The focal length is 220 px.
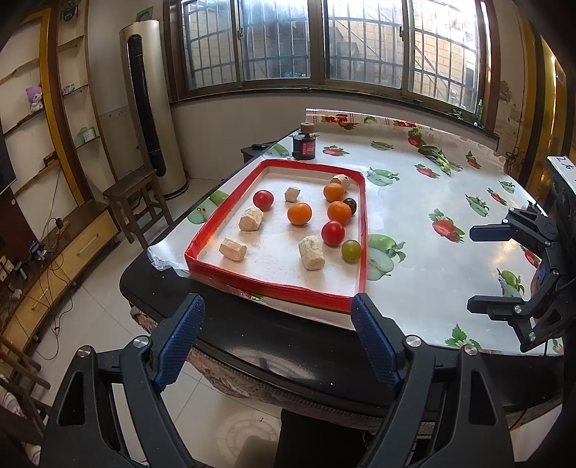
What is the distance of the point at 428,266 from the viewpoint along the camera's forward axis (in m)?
0.251

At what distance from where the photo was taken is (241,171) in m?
0.427

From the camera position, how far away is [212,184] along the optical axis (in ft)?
6.763

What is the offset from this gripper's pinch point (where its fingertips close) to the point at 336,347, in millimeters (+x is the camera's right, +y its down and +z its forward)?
(55, 69, 52)

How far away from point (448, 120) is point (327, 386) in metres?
1.651

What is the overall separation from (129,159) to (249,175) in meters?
1.955

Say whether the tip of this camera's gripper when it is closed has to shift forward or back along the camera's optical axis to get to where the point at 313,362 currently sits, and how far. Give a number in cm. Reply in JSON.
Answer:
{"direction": "forward", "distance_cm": 4.4}

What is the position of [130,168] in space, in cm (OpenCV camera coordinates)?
(-139.1, -64.8, 171.4)

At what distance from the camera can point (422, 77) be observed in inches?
40.21

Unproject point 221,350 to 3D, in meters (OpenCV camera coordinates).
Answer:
(-0.052, 0.108, 0.187)

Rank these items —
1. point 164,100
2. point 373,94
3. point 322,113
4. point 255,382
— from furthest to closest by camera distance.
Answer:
point 164,100 → point 373,94 → point 322,113 → point 255,382

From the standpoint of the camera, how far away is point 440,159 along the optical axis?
1.686ft

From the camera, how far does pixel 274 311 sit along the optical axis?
0.216 metres

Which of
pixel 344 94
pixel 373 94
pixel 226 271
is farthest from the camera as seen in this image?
pixel 344 94

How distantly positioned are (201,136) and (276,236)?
190.9 centimetres

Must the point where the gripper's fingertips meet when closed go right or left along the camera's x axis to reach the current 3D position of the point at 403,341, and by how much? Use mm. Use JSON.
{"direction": "right", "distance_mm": 49}

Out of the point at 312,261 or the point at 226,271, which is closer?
the point at 226,271

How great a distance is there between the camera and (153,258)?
248 mm

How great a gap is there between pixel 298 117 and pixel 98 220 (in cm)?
165.7

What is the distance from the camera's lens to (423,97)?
1.036 metres

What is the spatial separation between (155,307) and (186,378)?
80.3cm

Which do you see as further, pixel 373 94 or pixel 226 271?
pixel 373 94

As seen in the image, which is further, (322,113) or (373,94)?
(373,94)

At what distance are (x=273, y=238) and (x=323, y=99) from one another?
4.639 ft

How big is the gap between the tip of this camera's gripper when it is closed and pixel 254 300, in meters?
0.096

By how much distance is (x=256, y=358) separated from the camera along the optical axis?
18.1 cm

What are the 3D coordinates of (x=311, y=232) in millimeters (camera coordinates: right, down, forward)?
(48, -5, 309)
